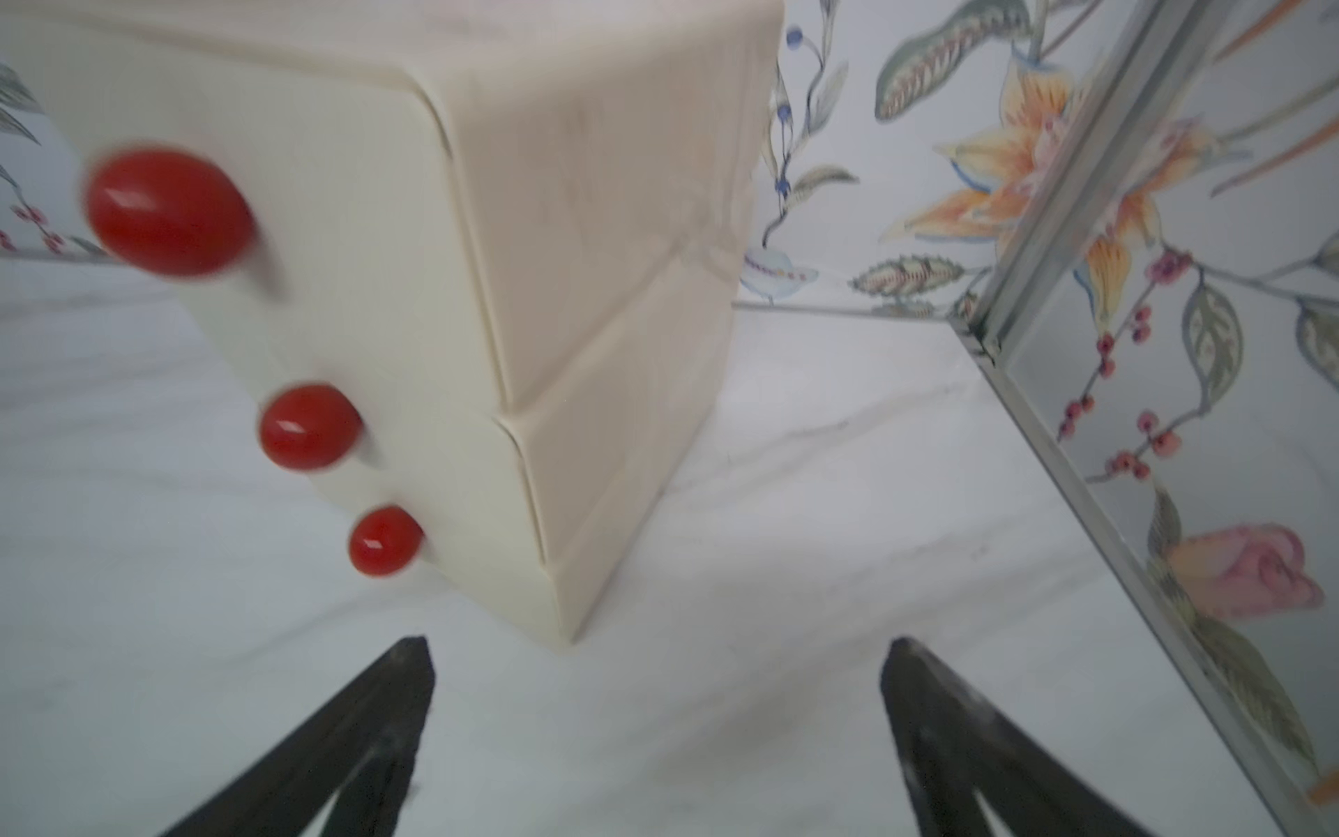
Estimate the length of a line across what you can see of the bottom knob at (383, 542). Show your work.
True size: about 2.8 cm
Opposite edges: (360, 519), (406, 565)
Apparent size = sqrt((406 - 360)^2 + (565 - 519)^2) = 65 px
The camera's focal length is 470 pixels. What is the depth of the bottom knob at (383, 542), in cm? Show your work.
Depth = focal length * true size / apparent size = 470 * 2.8 / 65 = 20.2 cm
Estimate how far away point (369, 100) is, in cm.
8.4
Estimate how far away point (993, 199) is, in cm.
41.6
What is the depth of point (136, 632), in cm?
22.9
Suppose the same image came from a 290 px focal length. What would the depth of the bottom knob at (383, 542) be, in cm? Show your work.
Depth = focal length * true size / apparent size = 290 * 2.8 / 65 = 12.5 cm
